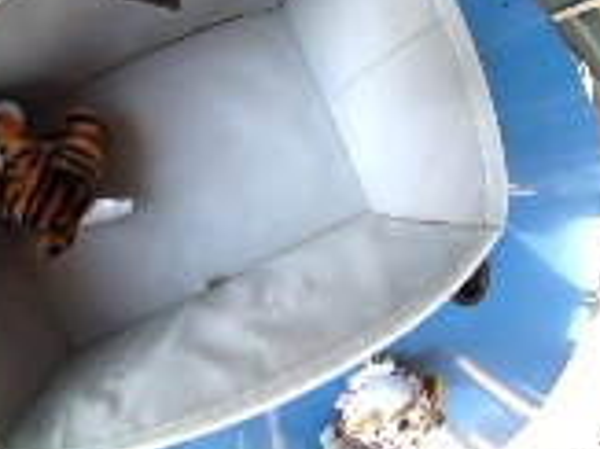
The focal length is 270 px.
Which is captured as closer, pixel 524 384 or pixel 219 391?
pixel 219 391

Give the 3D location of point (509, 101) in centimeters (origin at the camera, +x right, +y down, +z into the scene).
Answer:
(29.5, -17.4, 30.0)

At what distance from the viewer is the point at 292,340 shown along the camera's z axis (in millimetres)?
120

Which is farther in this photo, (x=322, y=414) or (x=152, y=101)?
(x=322, y=414)

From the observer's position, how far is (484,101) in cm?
10.5

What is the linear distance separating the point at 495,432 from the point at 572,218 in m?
0.458

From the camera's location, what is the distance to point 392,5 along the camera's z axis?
0.116 m

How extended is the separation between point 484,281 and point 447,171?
0.257 meters

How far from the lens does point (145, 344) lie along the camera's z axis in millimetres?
174

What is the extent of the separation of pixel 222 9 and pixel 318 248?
8.12 inches

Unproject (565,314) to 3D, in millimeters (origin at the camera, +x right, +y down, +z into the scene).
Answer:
(532, 197, 394)

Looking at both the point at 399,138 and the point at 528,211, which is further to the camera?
the point at 528,211

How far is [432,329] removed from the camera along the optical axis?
310 mm

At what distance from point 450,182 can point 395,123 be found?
5.2 centimetres

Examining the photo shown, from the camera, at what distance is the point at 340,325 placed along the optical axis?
11.5 centimetres

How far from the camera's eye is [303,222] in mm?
236

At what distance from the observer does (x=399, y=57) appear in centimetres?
13.2

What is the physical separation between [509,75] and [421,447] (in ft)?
1.668

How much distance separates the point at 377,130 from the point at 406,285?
4.46 inches

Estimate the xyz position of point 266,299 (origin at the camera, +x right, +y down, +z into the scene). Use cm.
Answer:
(-2.0, 4.5, 16.5)

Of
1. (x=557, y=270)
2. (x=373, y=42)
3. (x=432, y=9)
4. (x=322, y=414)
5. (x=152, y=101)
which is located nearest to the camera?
(x=432, y=9)

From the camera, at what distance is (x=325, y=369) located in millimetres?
98

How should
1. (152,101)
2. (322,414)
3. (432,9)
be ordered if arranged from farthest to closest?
(322,414)
(152,101)
(432,9)
